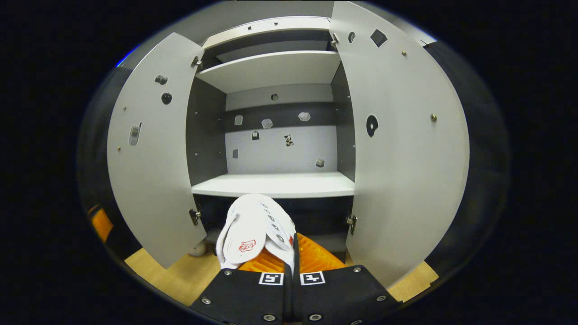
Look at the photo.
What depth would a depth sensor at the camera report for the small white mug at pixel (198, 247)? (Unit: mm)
It's 360 millimeters away.
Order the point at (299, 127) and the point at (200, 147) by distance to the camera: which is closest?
Closer: the point at (200, 147)
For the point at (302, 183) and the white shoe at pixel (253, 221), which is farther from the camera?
The point at (302, 183).
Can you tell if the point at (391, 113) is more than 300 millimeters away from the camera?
nope
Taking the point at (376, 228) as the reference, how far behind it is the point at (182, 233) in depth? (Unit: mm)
My estimate is 93 millimeters.
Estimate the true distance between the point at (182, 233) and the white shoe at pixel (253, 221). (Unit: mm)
Somewhere around 375 millimeters.
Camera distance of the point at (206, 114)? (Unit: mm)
464 millimeters from the camera.
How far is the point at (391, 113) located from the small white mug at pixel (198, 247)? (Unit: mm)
Roughly 663 millimeters in a straight line.
